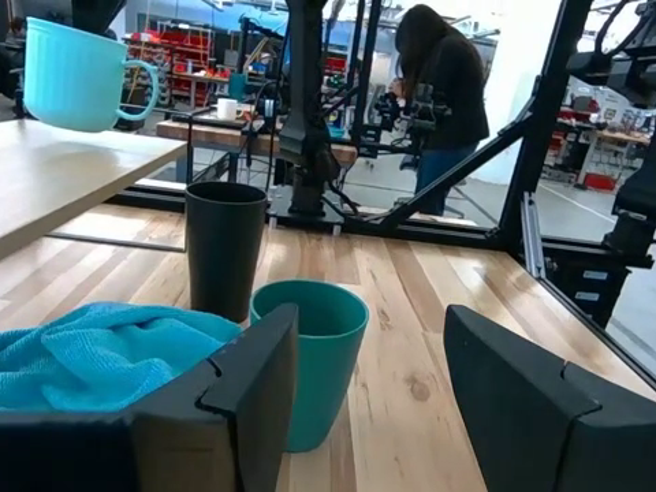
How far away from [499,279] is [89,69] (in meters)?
0.578

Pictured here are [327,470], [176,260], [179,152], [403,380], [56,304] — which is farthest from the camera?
[176,260]

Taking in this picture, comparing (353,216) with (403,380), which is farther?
(353,216)

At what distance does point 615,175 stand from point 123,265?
217.49 inches

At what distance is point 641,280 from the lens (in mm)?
3256

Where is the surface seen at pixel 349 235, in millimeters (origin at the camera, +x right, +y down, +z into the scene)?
(36, -17, 747)

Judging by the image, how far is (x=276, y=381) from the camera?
8.0 centimetres

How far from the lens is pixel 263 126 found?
1.659 metres

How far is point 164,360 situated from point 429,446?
0.203 metres

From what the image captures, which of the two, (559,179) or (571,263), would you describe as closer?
(571,263)

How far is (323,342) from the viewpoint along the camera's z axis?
26.4 cm

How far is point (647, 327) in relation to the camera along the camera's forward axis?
8.332ft

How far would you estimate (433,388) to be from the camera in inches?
15.37

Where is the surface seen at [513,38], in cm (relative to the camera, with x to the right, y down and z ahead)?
(164.9, -184.4, 388.7)

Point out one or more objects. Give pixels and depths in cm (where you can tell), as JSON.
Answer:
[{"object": "cups", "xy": [310, 357], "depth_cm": 26.7}, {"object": "person", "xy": [439, 82]}]

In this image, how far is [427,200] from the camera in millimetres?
766

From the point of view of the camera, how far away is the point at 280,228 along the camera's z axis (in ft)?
2.420
